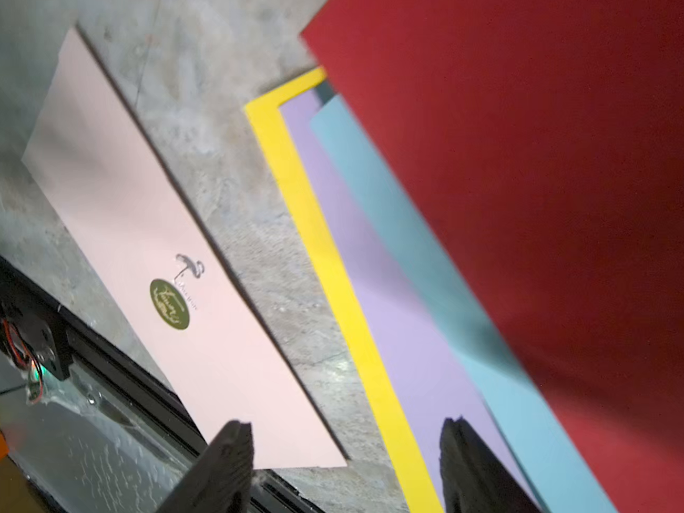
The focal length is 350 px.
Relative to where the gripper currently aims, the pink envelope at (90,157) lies 12.2 centimeters to the left and 4.4 centimeters up.
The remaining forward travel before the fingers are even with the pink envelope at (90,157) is 10.4 centimeters.
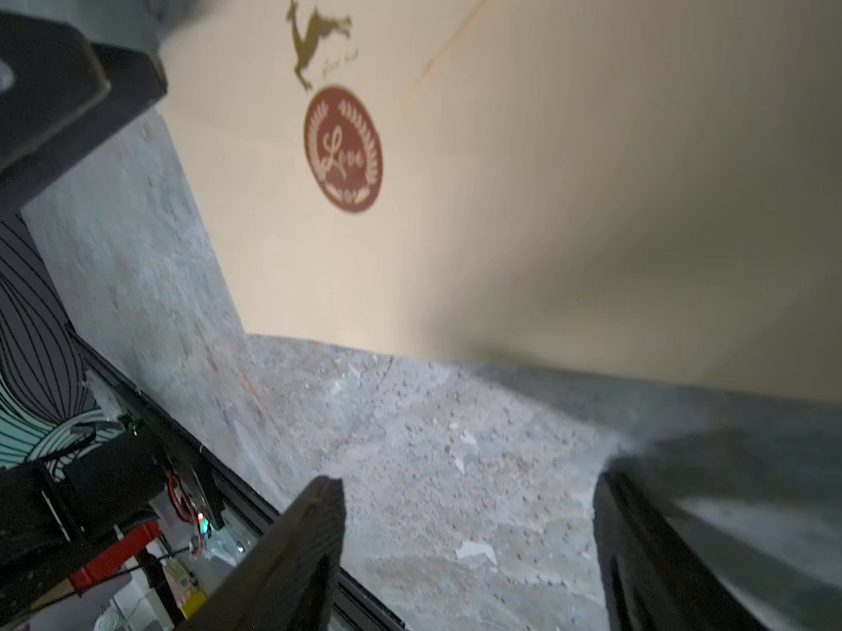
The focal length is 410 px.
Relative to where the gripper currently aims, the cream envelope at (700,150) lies 3.5 centimeters to the right and 7.4 centimeters up.
